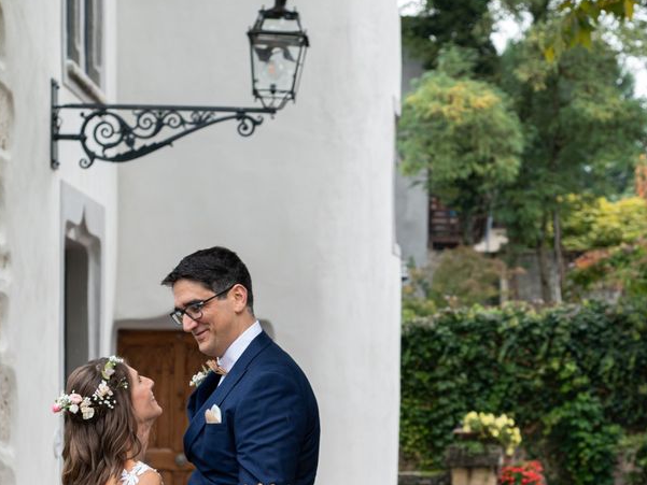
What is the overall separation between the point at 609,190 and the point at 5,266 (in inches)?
1090

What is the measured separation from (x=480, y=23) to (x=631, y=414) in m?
13.7

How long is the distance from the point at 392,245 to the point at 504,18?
64.8ft

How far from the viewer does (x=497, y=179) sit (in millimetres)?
30645

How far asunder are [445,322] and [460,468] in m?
2.78

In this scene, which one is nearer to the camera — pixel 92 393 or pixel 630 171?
pixel 92 393

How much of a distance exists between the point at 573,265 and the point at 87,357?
2739cm

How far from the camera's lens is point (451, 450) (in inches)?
722

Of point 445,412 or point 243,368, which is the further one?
point 445,412

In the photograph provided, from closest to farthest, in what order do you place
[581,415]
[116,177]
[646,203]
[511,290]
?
[116,177], [581,415], [646,203], [511,290]

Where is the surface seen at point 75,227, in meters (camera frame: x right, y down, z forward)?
(-1.52, -0.09, 9.43)

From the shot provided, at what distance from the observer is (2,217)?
697cm

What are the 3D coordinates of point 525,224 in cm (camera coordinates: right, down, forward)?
(423, -38, 3214)

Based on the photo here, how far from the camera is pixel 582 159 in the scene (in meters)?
31.9

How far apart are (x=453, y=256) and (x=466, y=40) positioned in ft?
19.1

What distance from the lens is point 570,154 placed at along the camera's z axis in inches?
1256

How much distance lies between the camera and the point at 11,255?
283 inches

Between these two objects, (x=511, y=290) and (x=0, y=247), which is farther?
(x=511, y=290)

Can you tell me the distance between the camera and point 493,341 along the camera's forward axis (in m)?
20.5

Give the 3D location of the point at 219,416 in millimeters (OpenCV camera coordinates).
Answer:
(-322, 537, 4743)

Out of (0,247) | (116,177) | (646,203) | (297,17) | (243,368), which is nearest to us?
(243,368)

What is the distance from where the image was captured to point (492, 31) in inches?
1261

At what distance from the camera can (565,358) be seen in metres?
20.1
